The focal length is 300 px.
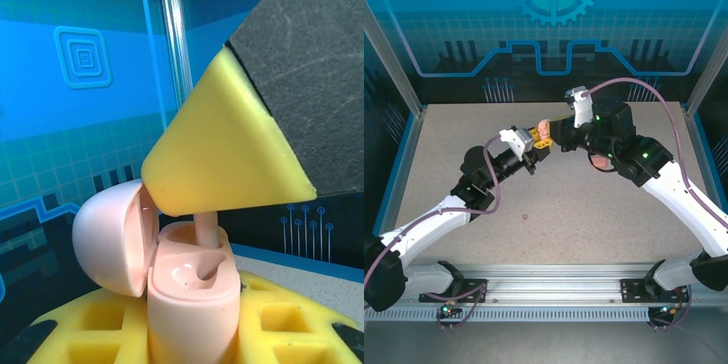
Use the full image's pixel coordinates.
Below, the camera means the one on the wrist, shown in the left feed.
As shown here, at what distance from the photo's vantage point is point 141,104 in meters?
0.719

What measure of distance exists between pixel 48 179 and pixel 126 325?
0.542 metres

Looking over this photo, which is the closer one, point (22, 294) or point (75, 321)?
point (75, 321)

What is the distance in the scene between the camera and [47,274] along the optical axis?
0.562m

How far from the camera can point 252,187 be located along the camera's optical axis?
6.0 cm

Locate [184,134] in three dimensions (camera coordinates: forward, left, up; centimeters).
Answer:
(6.5, 0.0, 1.0)

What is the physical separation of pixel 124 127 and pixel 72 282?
1.152 ft

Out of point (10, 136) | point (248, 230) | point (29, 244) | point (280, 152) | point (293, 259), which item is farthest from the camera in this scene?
point (248, 230)

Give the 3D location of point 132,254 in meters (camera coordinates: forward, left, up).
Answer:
(0.069, 0.011, -0.017)

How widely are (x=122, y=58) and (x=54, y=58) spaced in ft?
0.532

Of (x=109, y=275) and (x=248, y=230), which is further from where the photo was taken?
(x=248, y=230)

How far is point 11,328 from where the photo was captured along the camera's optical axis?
1.692ft

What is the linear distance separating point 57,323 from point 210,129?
0.057 meters

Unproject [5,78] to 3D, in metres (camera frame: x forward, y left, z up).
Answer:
(0.491, 0.292, 0.172)

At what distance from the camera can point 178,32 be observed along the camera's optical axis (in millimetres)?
758

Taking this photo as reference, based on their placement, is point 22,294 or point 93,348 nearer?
point 93,348

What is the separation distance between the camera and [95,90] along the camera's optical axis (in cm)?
62.1

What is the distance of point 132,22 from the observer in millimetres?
684

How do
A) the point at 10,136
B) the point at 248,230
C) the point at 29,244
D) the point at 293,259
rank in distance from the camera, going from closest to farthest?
1. the point at 10,136
2. the point at 29,244
3. the point at 293,259
4. the point at 248,230

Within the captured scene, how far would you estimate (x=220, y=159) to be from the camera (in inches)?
2.44

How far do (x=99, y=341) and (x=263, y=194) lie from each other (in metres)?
0.047

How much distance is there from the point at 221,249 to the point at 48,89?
0.564 meters

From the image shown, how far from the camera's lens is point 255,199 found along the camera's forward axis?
0.060 meters
